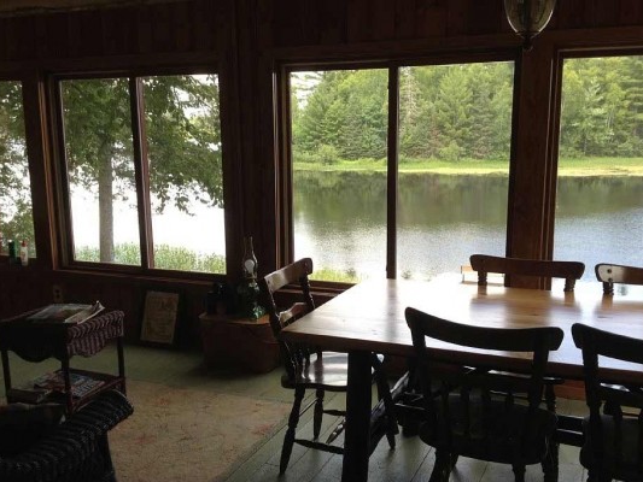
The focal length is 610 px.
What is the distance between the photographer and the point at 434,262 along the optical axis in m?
3.82

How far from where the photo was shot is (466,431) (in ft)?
6.64

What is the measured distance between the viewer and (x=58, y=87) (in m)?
4.64

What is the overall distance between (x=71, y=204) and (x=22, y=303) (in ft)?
3.11

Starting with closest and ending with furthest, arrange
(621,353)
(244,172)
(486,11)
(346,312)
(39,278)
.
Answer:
(621,353) < (346,312) < (486,11) < (244,172) < (39,278)

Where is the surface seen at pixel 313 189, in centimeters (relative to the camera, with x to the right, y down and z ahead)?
(-6, -34, 408)

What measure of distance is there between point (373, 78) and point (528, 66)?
0.94 meters

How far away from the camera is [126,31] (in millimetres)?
4252

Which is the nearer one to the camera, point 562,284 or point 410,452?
point 410,452

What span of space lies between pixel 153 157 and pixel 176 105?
42 centimetres

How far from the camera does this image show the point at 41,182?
4.70 metres

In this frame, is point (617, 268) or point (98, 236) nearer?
point (617, 268)

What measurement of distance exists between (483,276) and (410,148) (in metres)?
1.16

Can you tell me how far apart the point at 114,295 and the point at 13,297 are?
1007 millimetres

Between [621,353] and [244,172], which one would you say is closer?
[621,353]

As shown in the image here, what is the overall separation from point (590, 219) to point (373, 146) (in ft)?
4.47

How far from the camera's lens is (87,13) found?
171 inches

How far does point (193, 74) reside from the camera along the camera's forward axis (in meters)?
4.20

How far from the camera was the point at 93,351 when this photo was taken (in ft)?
10.3

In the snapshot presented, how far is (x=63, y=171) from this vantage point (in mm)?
4711

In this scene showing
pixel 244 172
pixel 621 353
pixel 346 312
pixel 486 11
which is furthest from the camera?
pixel 244 172

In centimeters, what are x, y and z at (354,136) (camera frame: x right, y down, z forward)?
(21, -67, 390)

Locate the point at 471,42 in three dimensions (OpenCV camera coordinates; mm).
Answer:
(838, -1112, 3401)
